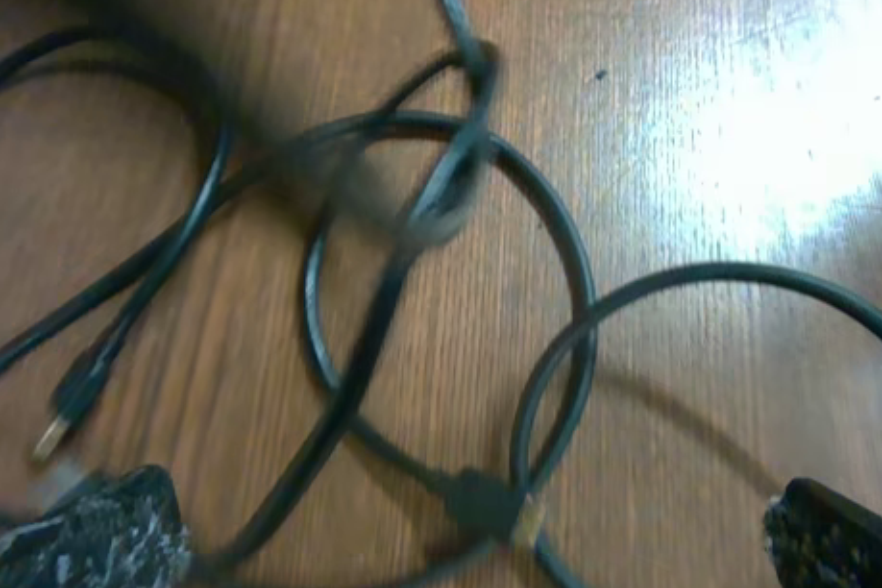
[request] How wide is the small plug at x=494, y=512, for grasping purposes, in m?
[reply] 0.017m
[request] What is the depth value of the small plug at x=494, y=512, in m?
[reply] 0.186m
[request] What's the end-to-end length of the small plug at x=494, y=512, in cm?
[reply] 3.1cm
